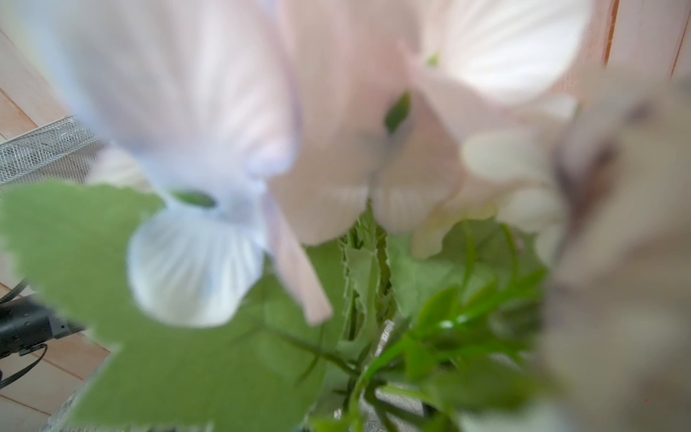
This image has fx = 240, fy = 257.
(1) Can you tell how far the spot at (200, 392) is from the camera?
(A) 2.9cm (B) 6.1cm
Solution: B
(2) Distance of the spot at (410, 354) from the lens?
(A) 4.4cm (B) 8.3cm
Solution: B
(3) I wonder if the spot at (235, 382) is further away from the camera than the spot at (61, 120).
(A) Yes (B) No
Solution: B
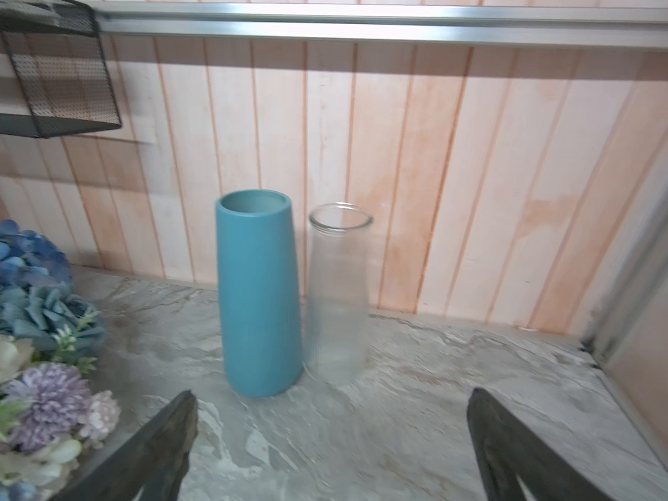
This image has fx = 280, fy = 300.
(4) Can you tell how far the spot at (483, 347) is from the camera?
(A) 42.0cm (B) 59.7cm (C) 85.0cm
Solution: A
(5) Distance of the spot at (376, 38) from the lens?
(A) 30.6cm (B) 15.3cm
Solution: A
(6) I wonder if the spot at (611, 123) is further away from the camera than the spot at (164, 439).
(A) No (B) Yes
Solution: B
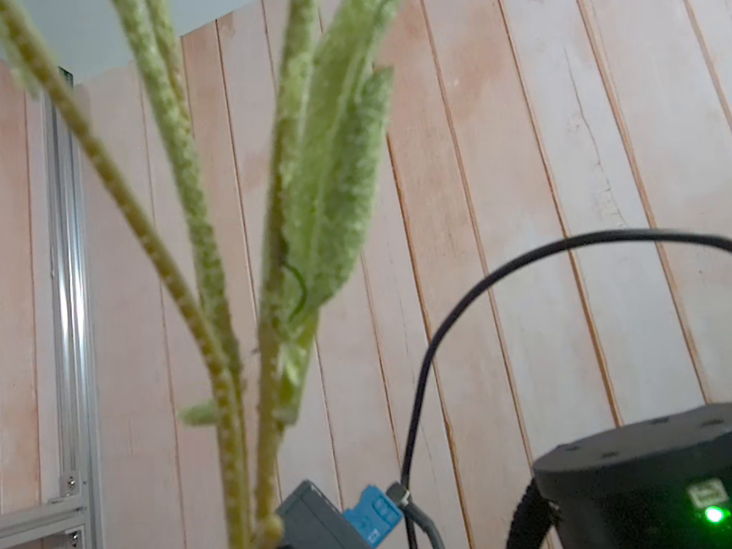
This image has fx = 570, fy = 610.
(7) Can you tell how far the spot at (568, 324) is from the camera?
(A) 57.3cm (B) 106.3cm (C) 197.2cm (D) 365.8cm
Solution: A
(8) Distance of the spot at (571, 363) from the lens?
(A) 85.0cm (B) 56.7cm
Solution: B
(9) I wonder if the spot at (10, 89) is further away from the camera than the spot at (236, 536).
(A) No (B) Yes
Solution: B
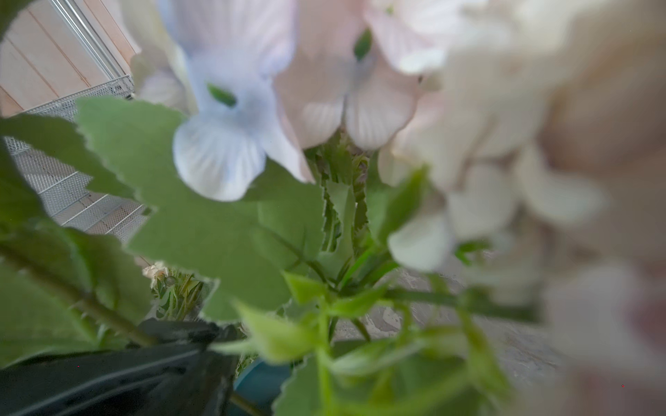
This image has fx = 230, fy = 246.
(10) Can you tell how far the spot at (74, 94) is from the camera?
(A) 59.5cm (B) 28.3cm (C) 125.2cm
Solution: A
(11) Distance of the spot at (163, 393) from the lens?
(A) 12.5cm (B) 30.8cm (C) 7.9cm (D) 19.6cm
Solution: C
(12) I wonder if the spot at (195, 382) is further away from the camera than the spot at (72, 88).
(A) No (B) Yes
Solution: A
